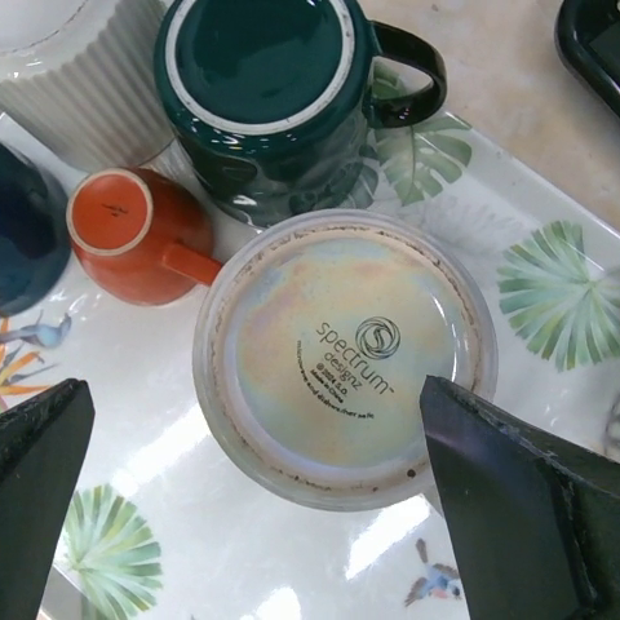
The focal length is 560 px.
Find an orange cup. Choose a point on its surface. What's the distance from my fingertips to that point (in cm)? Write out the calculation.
Where the fingertips would meet: pixel (255, 391), depth ≈ 14.9 cm
Orange cup: pixel (138, 222), depth ≈ 23.1 cm
Ahead = object depth - fingertip depth = 23.1 - 14.9 = 8.2 cm
Right of the fingertips ≈ -5.0 cm
Down from the fingertips ≈ -5.8 cm
Straight-line distance = √(ahead² + right² + down²) = √(8.2² + (-5.0)² + (-5.8)²) = 11.2 cm
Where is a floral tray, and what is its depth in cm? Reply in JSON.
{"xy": [187, 545], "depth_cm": 27.0}
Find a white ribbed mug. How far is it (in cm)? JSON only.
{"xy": [54, 54], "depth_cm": 20.1}
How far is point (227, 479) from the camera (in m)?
0.271
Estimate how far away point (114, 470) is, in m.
0.277
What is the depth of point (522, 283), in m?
0.267
